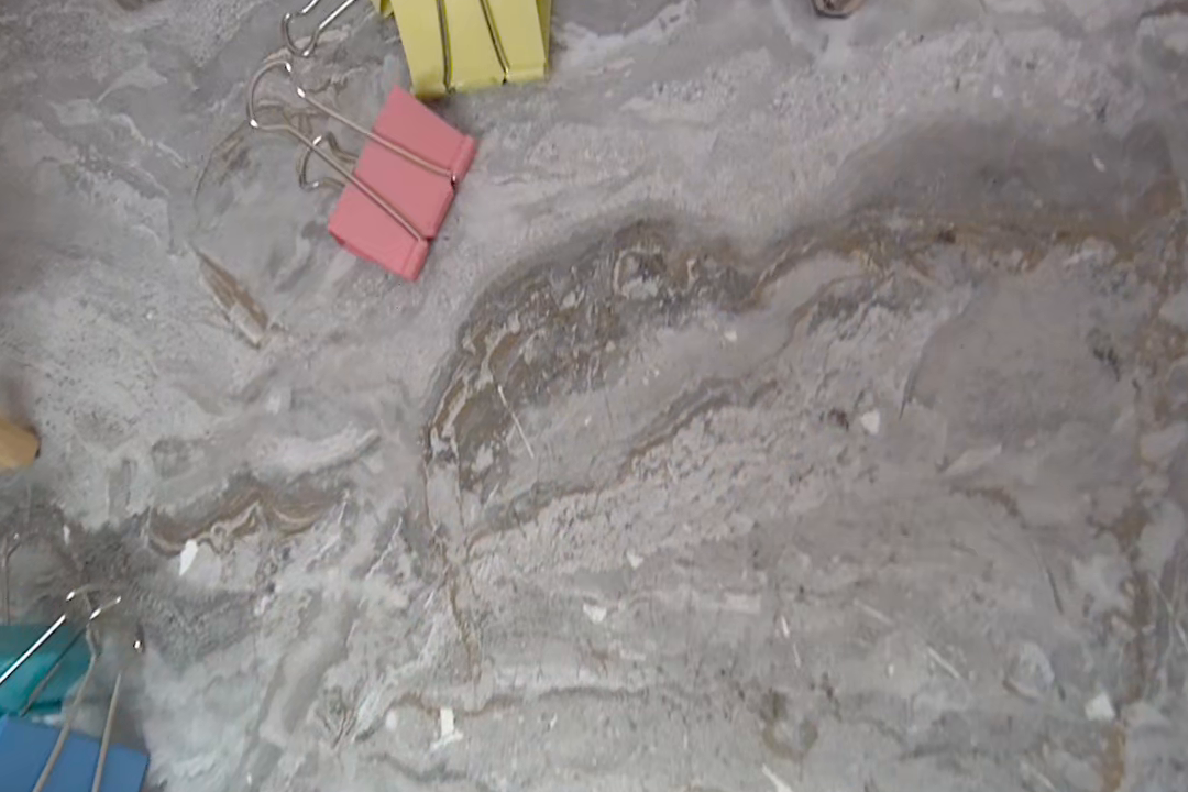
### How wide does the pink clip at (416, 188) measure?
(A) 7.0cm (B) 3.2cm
B

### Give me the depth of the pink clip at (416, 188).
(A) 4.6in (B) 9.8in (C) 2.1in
B

